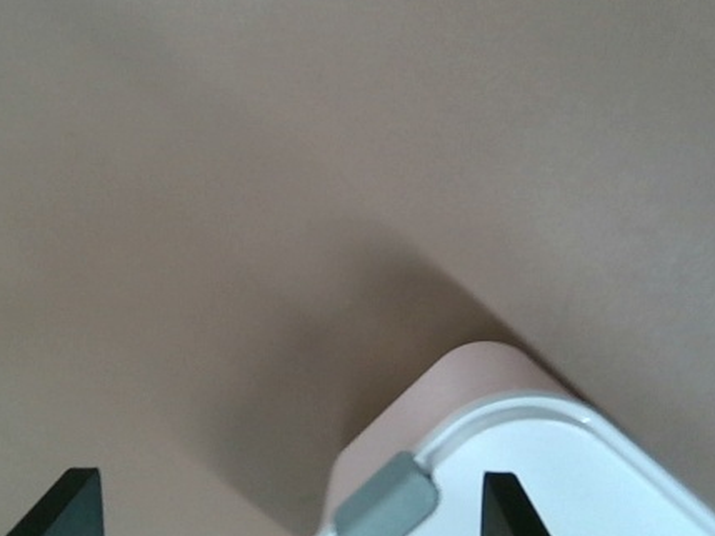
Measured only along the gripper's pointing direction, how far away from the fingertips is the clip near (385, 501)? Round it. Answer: Around 7 in forward.
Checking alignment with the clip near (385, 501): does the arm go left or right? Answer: From what I can see, right.
